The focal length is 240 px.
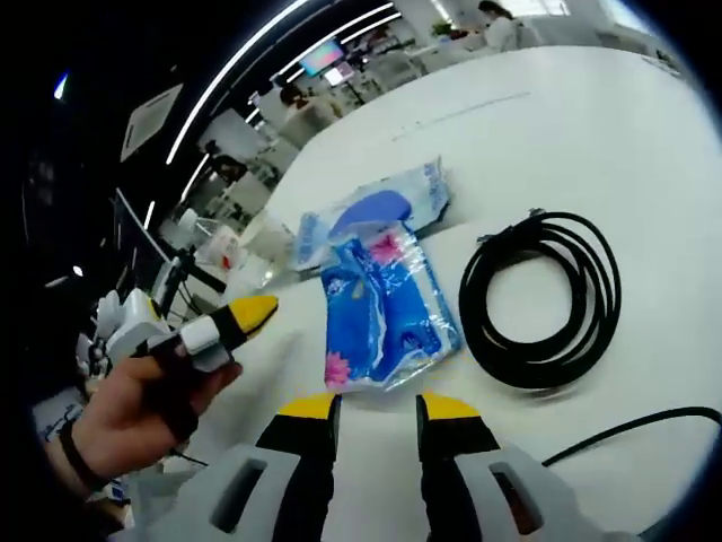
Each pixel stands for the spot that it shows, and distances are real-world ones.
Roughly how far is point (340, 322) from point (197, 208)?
539.4 cm

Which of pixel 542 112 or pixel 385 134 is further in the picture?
pixel 385 134

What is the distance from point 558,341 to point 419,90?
75.8cm

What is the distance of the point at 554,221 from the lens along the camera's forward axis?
148mm

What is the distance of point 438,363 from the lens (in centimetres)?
15.3

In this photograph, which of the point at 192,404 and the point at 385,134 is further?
the point at 385,134

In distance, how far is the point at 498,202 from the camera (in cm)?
19.1

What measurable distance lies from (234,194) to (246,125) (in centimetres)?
153.5

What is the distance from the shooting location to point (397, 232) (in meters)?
0.214

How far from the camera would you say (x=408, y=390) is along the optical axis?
0.505 ft

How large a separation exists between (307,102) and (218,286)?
1.644 meters

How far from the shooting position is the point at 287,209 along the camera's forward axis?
51.3cm

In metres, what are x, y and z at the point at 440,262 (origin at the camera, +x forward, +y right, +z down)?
(0.195, 0.057, -0.016)

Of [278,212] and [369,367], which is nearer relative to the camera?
[369,367]

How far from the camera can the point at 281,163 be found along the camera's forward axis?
2.901 m

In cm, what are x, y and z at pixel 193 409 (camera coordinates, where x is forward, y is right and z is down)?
(13.8, -15.2, 10.9)

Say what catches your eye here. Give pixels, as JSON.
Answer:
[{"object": "table", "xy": [633, 147]}]

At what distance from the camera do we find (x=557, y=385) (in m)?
0.092
